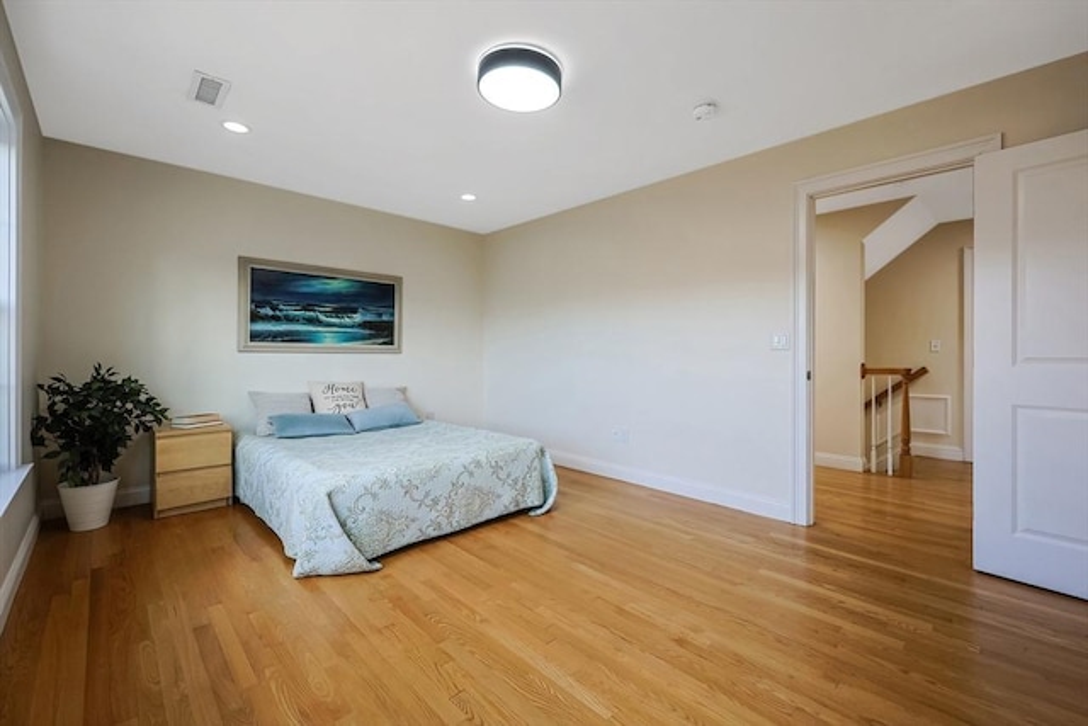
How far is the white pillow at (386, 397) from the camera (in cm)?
426.2
